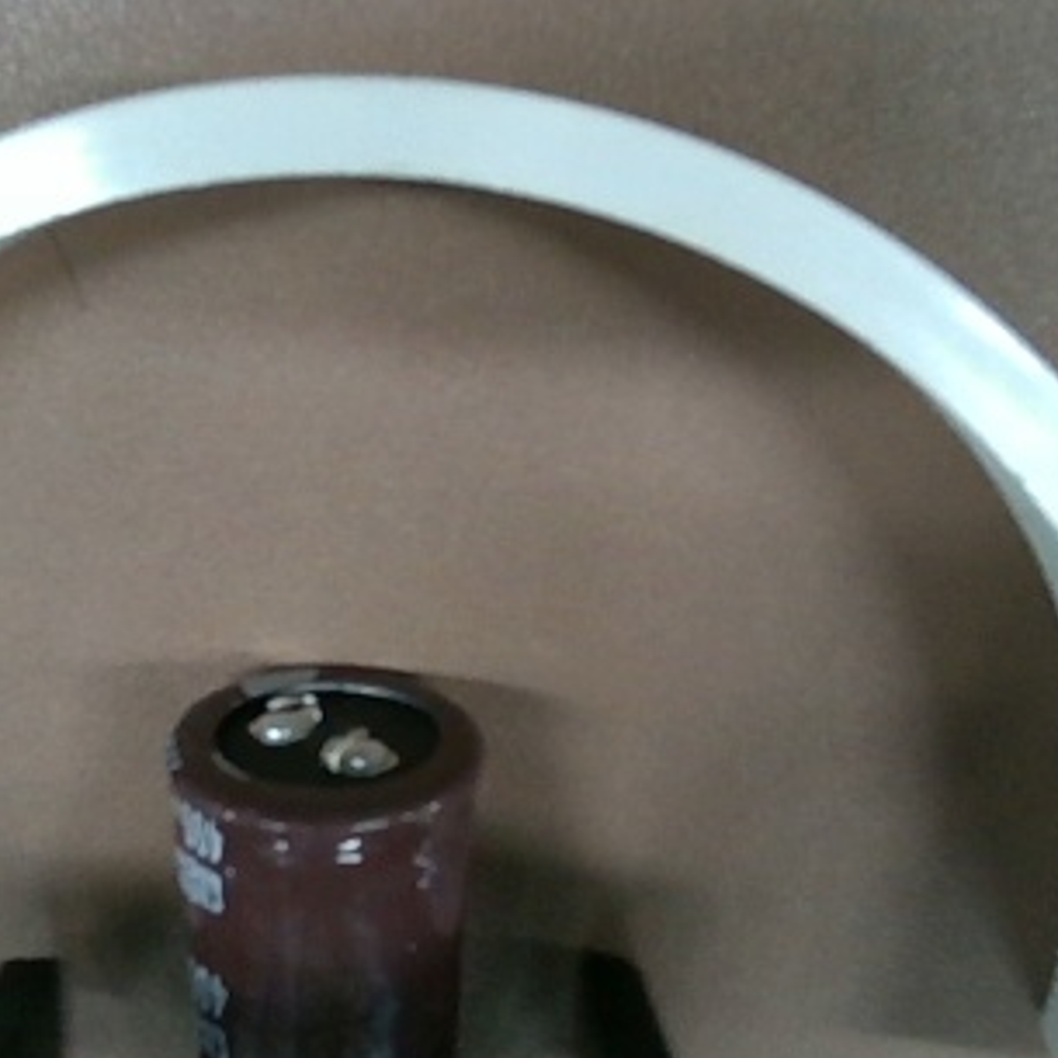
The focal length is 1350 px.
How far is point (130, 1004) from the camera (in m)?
0.159
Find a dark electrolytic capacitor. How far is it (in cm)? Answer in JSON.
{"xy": [324, 775], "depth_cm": 12.4}
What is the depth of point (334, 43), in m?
0.118
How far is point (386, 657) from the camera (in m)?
0.140
